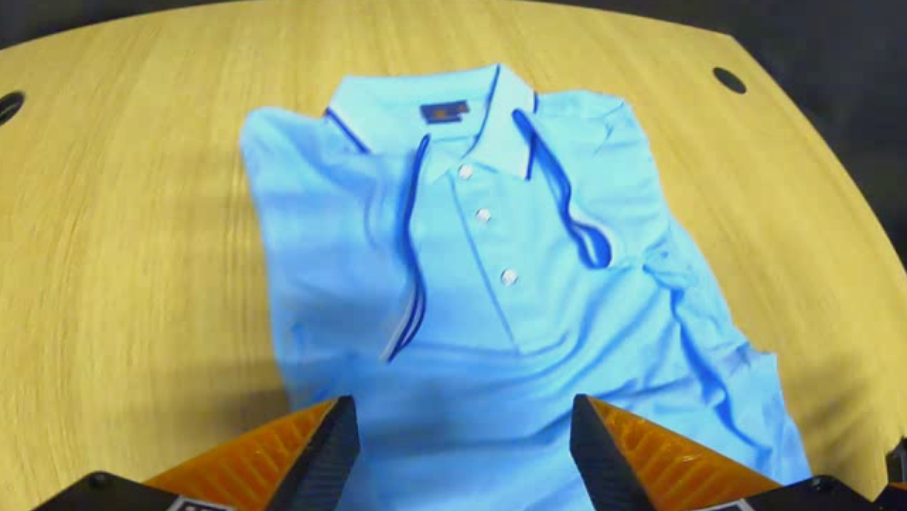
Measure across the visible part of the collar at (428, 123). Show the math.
True size ≈ 13.8 cm
Endpoints: (342, 127), (517, 119)
Apparent size = sqrt((517 - 342)^2 + (127 - 119)^2) = 175 px
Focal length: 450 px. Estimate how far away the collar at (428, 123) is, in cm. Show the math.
Depth = focal length * true size / apparent size = 450 * 13.8 / 175 = 35.5 cm
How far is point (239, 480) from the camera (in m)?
0.084
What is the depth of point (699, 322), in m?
0.277
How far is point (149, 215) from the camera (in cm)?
25.4
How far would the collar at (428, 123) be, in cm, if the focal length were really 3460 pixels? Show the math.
Depth = focal length * true size / apparent size = 3460 * 13.8 / 175 = 272.8 cm
